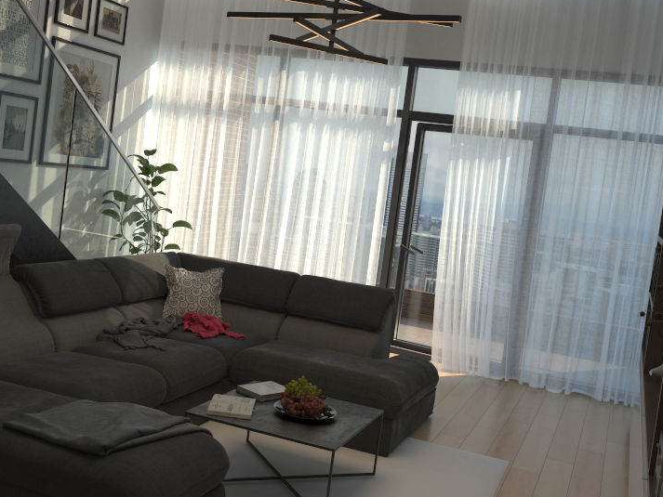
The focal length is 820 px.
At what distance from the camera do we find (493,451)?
15.6ft

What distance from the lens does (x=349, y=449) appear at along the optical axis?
4.43m

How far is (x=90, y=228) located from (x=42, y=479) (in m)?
2.66

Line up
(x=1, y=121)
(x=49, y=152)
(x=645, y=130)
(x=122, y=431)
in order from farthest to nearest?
(x=645, y=130) > (x=49, y=152) > (x=1, y=121) > (x=122, y=431)

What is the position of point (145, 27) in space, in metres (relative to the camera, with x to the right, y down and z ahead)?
(-1.67, -1.99, 7.32)

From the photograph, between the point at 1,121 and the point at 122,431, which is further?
the point at 1,121

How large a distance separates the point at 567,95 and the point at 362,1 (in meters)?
2.97

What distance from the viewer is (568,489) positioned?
4.30 metres

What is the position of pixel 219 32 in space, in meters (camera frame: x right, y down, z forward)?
(-1.01, -1.95, 7.35)

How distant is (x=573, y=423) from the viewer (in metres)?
5.59

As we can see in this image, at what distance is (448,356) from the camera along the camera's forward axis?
6.28 metres

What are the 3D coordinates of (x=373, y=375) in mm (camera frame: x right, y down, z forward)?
(223, 677, 4427)

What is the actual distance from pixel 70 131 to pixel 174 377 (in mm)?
1690

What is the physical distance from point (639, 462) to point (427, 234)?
153 inches

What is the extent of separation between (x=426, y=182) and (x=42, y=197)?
11.4 feet

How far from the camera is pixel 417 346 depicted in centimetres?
715

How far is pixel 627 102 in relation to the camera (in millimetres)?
6127

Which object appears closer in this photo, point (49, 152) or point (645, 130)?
point (49, 152)

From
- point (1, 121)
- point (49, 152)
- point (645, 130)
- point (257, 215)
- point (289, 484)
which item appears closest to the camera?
point (289, 484)

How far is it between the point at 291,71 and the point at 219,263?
222cm

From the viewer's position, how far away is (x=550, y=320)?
20.9ft

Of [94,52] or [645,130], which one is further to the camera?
[94,52]

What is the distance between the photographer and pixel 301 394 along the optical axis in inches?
150
